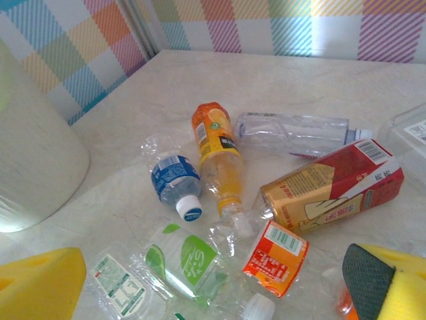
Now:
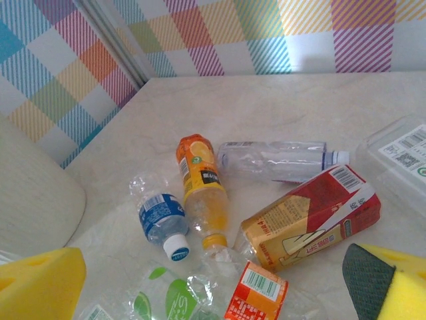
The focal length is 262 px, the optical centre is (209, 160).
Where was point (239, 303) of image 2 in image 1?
[261, 255]
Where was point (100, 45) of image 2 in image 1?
[115, 7]
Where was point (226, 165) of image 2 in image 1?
[243, 134]
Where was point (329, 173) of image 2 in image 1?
[355, 145]
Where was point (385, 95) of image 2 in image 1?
[406, 84]
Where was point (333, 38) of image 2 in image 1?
[361, 23]
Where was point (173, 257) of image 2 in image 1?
[186, 217]
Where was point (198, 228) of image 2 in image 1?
[213, 190]
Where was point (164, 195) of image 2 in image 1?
[179, 157]
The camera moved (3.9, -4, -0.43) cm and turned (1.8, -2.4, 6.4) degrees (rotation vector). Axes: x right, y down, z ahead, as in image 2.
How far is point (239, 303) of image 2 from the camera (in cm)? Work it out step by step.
Match in image 1: (261, 255)
Lens distortion: small
Without the rotation = (261, 255) rotated by (-1.8, 2.4, -6.4) degrees = (284, 258)
Shift in x = 284 - 239 = 45 px
Pixels from centre = 284 - 209 = 75 px
Depth = (focal length × move right - pixels from centre × move ahead) / shift = (262 × 3.9 - 75 × (-0.43)) / 45 = (1021.8 - (-32.25)) / 45 = 1054.05 / 45 = 23.4 cm
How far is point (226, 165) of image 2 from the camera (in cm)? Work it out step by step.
Match in image 1: (243, 134)
Lens distortion: small
Without the rotation = (243, 134) rotated by (-1.8, 2.4, -6.4) degrees = (251, 138)
Shift in y = 138 - 165 = -27 px
Pixels from centre = 138 - 160 = -22 px
Depth = (focal length × move down - pixels from centre × move ahead) / shift = (262 × (-4) - (-22) × (-0.43)) / (-27) = (-1048 - 9.46) / (-27) = -1057.46 / (-27) = 39.2 cm
